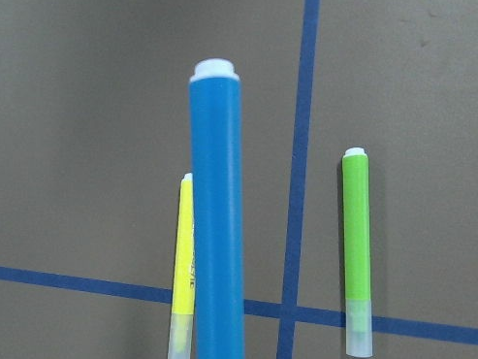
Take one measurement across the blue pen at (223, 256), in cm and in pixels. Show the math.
True size ≈ 1.4 cm
Endpoints: (195, 257), (241, 256)
Size in pixels = sqrt((241 - 195)^2 + (257 - 256)^2) = 46 px
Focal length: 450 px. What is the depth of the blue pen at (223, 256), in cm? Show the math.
Distance = focal length * true size / size in pixels = 450 * 1.4 / 46 = 13.7 cm
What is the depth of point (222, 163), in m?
0.122
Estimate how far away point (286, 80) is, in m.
0.311
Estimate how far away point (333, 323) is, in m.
0.289
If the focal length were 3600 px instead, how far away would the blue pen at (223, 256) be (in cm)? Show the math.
Distance = focal length * true size / size in pixels = 3600 * 1.4 / 46 = 109.6 cm
